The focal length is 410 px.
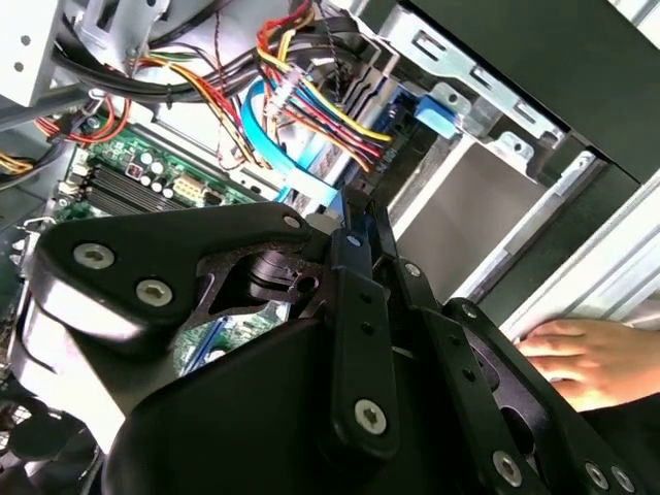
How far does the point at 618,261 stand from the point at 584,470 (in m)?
0.383

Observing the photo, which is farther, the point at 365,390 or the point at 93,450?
the point at 93,450

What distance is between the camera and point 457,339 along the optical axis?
0.313 ft

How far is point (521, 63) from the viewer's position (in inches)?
5.50

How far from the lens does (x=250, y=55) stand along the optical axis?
23.3 cm

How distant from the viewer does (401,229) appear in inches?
7.41

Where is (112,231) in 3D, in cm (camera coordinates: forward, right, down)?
(7.7, -4.1, -0.3)

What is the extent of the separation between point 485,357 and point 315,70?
0.229 metres

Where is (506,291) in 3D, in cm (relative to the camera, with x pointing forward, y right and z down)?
(18.3, 8.0, 2.1)

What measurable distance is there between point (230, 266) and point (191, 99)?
0.192 m

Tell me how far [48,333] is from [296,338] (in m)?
0.044

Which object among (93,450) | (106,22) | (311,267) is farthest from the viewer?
(93,450)

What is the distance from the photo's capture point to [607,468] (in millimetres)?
83

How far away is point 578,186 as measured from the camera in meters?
0.165

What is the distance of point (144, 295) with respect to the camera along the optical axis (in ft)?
0.225

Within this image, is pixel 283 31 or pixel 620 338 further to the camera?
pixel 620 338

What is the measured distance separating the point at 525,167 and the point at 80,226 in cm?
16.6

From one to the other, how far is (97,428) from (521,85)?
0.158 meters

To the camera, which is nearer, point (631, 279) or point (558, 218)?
point (558, 218)

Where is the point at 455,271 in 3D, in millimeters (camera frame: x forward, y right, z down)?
(235, 73, 15)

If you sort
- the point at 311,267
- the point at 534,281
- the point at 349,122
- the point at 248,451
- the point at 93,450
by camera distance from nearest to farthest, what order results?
the point at 248,451
the point at 311,267
the point at 349,122
the point at 534,281
the point at 93,450

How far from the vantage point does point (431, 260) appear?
27.0cm

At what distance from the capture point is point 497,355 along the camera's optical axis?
4.26 inches
